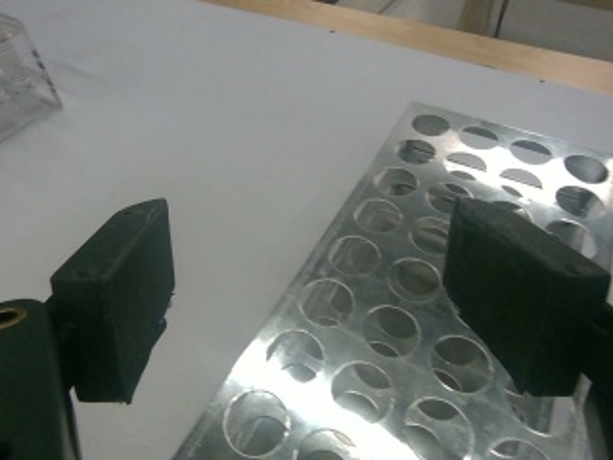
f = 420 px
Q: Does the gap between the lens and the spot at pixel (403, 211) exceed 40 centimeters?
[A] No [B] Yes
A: [A]
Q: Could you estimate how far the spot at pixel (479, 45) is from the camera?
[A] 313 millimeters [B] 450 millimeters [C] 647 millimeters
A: [B]
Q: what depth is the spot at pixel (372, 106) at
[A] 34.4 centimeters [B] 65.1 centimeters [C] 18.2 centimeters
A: [A]
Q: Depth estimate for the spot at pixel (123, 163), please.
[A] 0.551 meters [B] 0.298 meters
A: [B]
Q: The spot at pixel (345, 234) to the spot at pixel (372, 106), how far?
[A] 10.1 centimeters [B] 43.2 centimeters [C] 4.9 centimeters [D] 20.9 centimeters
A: [D]
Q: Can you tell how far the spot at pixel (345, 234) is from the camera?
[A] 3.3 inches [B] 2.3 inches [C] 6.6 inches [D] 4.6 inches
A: [C]
